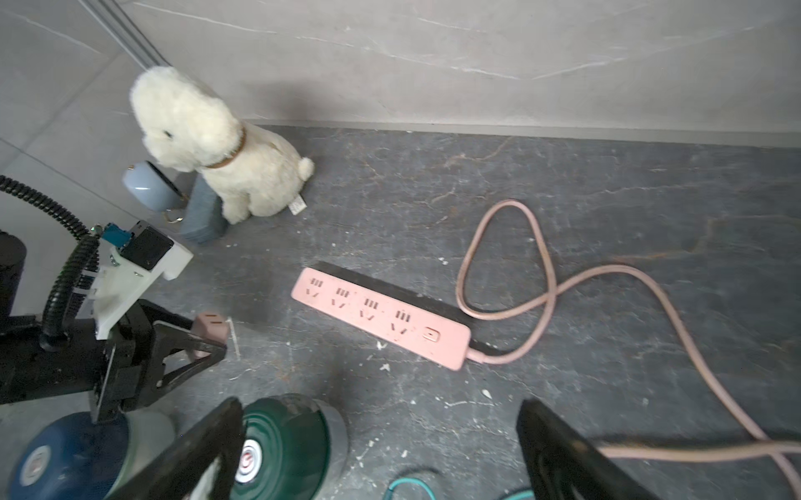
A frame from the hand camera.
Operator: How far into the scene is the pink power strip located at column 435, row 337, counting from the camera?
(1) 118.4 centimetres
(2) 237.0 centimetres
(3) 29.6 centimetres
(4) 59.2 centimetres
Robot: 3
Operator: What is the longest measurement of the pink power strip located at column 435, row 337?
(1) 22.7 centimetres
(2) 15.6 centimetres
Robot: 1
